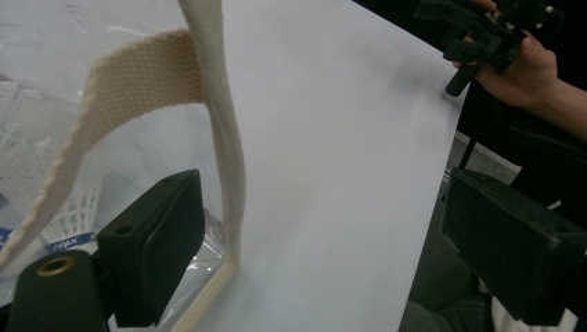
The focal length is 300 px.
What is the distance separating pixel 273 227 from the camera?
250mm

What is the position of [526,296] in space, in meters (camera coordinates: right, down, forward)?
(0.050, 0.028, 0.064)

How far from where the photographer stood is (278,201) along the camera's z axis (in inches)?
10.52

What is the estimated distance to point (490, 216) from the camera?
7.4cm

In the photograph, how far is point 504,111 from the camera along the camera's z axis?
1.468ft

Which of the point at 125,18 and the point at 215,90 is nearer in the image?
the point at 215,90

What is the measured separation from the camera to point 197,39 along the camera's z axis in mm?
68

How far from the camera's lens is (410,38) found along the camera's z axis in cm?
56.7

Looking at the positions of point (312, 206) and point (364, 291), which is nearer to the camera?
point (364, 291)

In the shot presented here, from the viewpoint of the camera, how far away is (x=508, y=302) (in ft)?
0.225

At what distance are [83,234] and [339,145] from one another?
0.803 feet

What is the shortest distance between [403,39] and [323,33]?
0.578ft

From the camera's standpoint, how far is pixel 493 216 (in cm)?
7.3

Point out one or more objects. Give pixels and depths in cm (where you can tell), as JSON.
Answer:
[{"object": "white shuttlecock", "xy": [65, 208]}, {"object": "woven cream strap", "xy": [104, 115], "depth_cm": 7.5}]

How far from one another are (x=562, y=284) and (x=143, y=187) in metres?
0.247

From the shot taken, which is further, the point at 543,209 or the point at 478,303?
the point at 478,303

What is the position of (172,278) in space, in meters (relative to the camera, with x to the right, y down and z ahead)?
(-0.031, 0.028, 0.076)

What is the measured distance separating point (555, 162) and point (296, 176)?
1.493 feet
